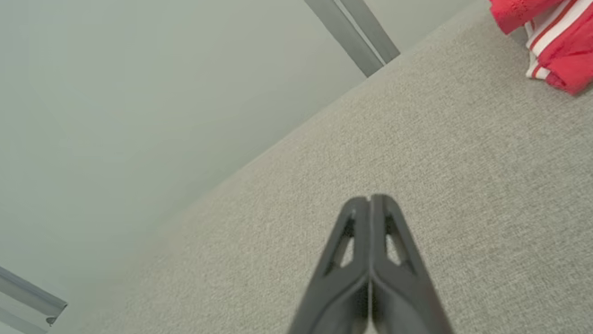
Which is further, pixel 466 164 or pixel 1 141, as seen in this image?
pixel 1 141

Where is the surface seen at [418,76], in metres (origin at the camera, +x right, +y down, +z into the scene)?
(0.108, -0.080, 0.383)

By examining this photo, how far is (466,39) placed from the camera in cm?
37.0

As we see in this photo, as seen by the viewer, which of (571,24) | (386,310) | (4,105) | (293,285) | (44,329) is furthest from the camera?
(44,329)

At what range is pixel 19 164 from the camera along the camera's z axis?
96.6 centimetres

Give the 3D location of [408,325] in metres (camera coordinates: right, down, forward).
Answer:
(0.018, 0.025, 0.069)

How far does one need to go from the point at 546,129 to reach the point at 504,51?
104 mm

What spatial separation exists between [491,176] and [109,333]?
41.5 cm

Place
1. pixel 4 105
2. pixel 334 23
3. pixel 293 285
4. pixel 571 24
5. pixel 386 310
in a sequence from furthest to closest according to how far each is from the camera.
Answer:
1. pixel 4 105
2. pixel 334 23
3. pixel 293 285
4. pixel 571 24
5. pixel 386 310

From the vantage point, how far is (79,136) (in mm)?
915

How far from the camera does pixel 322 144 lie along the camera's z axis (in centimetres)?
42.2

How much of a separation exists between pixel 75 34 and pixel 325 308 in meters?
0.85

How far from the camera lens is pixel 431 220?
0.25 meters

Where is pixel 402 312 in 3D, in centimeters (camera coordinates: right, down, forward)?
(1.8, 2.4, 7.1)

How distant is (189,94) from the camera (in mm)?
842

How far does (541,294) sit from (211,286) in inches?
10.71

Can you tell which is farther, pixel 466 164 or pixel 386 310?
pixel 466 164

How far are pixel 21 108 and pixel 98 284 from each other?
1.431 feet

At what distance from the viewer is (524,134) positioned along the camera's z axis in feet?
0.80

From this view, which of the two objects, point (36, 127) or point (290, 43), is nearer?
point (290, 43)

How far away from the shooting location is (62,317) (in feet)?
2.24

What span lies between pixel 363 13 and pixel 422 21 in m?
0.10

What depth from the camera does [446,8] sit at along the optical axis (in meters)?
0.70
